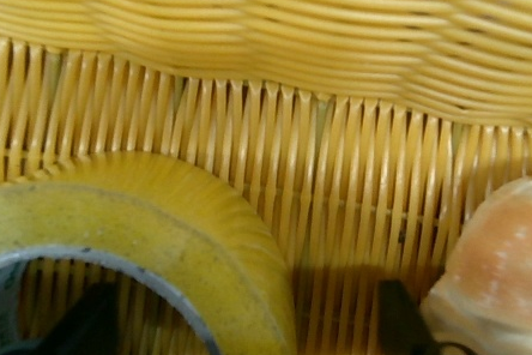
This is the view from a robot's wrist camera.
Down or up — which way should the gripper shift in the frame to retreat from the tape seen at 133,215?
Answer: down
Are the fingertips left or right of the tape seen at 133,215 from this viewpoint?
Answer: right
